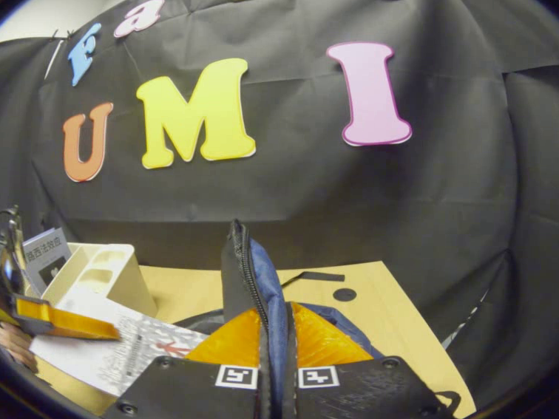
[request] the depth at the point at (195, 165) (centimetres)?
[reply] 60 centimetres
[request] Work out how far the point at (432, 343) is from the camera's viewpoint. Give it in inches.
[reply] 12 inches
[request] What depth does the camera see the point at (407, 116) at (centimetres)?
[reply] 46 centimetres
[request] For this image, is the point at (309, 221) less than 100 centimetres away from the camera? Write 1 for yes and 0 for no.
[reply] 1
